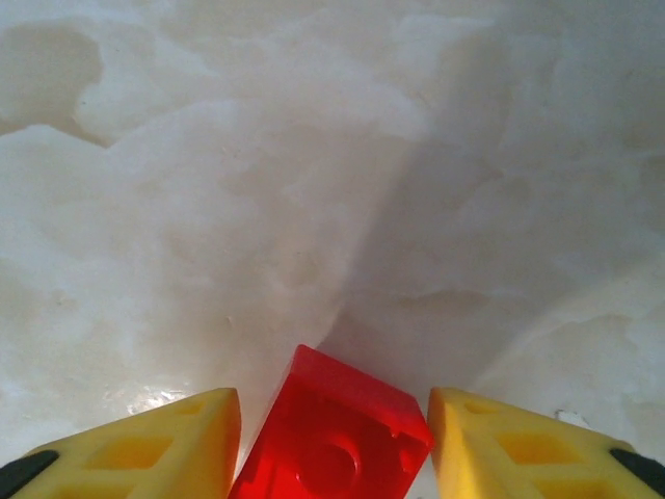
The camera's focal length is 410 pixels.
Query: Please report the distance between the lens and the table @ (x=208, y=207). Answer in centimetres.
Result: 9.9 cm, roughly.
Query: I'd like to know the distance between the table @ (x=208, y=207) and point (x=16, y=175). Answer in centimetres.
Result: I'd say 4.8 cm.
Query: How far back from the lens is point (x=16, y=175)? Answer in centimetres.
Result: Close to 9.8 cm.
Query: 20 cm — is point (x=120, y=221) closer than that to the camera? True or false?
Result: True.
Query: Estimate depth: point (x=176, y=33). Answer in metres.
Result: Point (x=176, y=33) sits about 0.095 m away.
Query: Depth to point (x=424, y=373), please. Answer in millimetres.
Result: 103 mm or so.
